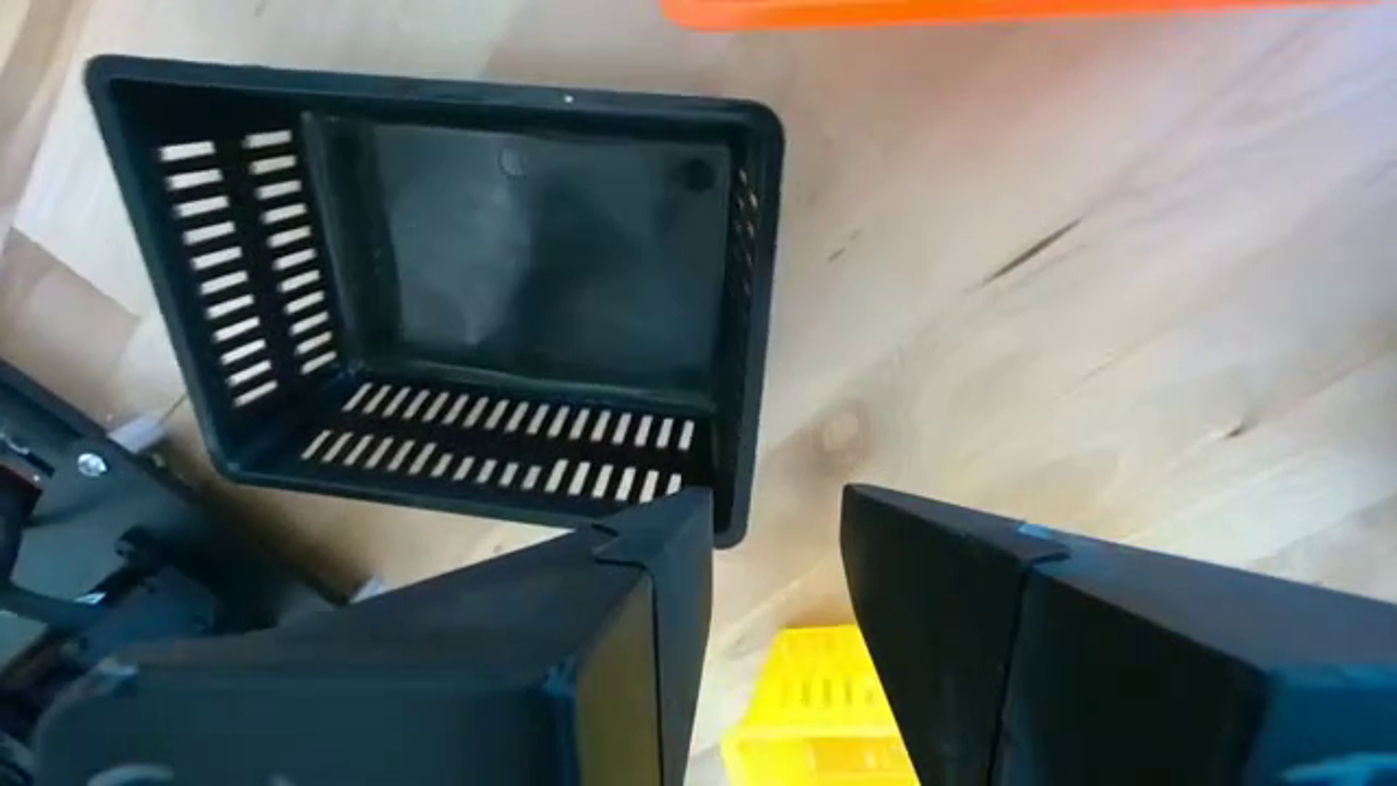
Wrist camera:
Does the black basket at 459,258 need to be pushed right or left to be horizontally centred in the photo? right
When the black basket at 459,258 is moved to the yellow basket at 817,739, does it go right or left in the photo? right
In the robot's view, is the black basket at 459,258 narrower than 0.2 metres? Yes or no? yes
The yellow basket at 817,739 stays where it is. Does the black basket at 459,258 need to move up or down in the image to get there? down
